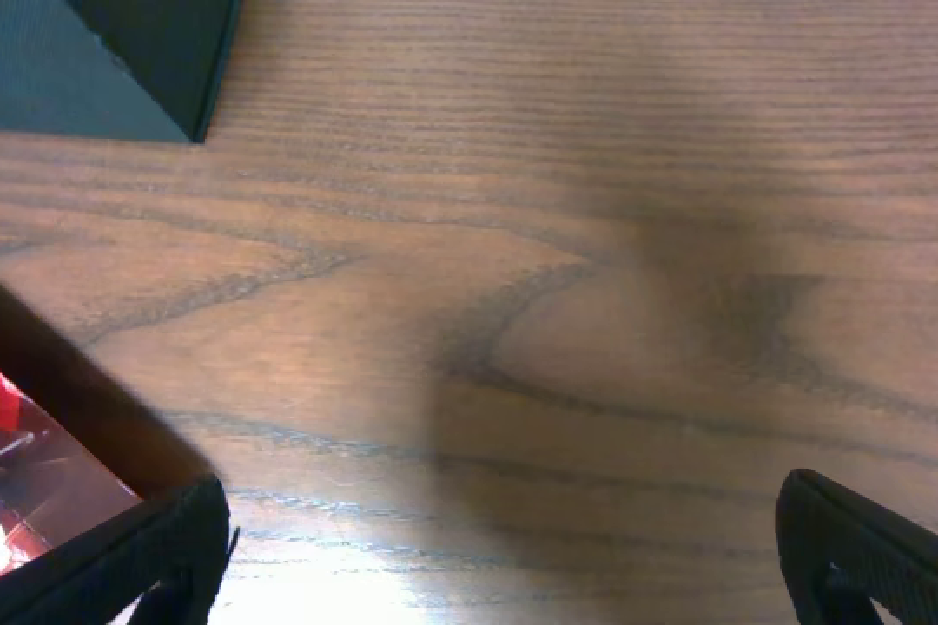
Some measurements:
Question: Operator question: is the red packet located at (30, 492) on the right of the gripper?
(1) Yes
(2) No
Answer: (2) No

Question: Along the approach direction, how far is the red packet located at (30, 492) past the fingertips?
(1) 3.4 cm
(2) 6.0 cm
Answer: (1) 3.4 cm

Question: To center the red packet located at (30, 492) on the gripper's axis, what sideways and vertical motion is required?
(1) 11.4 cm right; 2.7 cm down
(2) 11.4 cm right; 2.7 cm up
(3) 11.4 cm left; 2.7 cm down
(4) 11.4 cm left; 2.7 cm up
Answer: (3) 11.4 cm left; 2.7 cm down

